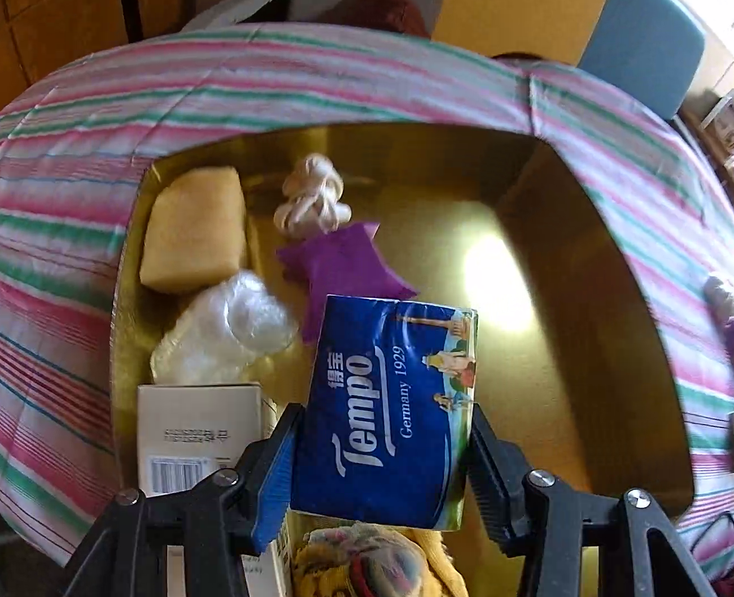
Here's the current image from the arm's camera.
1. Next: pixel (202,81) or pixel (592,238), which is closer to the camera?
Of pixel (202,81) and pixel (592,238), the one in front from the camera's view is pixel (592,238).
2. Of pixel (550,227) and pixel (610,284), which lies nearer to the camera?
Comparing pixel (550,227) and pixel (610,284), the smaller distance from the camera belongs to pixel (610,284).
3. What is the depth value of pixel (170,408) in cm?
From the viewpoint of this photo, pixel (170,408) is 10.7 centimetres away.
